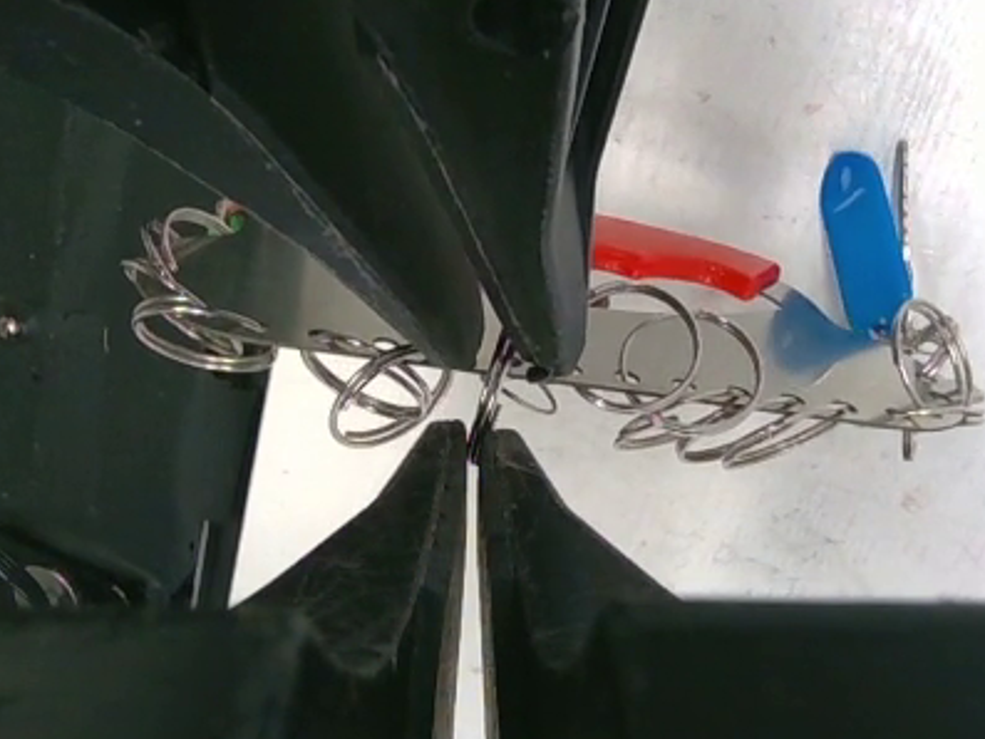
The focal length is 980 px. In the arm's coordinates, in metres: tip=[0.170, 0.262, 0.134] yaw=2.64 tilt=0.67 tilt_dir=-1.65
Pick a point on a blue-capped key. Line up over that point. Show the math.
Blue-capped key: at (857, 212)
Going straight down, the gripper lands at: (628, 275)
Offset right in the image ≈ 0.058 m
Offset up in the image ≈ 0.021 m
Image right, in the arm's axes = (cos(yaw), sin(yaw)) = (cos(2.64), sin(2.64)) = (-0.877, 0.481)
Image up, in the arm's axes = (-sin(yaw), cos(yaw)) = (-0.481, -0.877)
Move = offset right · image right + offset up · image up = 0.058 · (-0.877, 0.481) + 0.021 · (-0.481, -0.877) = (-0.061, 0.009) m
Goal = tip + move = (0.170, 0.262) + (-0.061, 0.009) = (0.109, 0.271) m
Length of the move = √((-0.061)² + 0.009²) = 0.062 m
Lined up before moving (within 0.02 m)? 0.062 ≥ 0.02, so no
